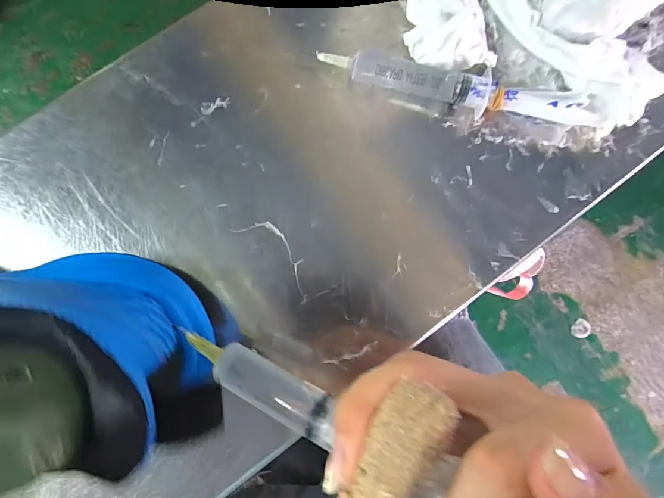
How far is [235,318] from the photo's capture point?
0.222 metres

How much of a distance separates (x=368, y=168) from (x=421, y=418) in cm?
15.2

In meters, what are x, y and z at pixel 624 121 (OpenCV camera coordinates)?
(0.160, -0.070, 0.232)

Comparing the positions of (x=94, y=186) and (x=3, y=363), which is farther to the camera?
(x=94, y=186)

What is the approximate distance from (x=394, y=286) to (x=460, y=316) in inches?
9.13

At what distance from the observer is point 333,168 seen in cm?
23.6

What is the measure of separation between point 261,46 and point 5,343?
201 mm

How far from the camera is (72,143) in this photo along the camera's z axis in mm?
229

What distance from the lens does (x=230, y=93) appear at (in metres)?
0.238

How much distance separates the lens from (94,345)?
125 mm

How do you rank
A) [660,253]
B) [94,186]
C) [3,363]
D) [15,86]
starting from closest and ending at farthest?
1. [3,363]
2. [94,186]
3. [15,86]
4. [660,253]

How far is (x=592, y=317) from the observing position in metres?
0.987

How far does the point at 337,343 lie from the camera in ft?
0.733

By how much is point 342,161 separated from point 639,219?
1036 mm

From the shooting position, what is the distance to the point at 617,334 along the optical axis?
0.995m

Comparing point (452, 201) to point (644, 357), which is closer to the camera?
point (452, 201)

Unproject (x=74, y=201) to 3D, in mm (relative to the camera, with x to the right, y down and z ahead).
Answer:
(-145, -27, 225)

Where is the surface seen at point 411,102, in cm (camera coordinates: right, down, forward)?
(4.6, -8.7, 24.4)

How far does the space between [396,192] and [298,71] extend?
92mm

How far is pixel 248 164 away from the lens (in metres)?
0.234

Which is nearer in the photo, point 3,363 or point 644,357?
point 3,363

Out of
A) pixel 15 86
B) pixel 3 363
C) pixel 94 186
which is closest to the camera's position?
pixel 3 363

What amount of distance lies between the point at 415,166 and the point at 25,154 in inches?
8.79
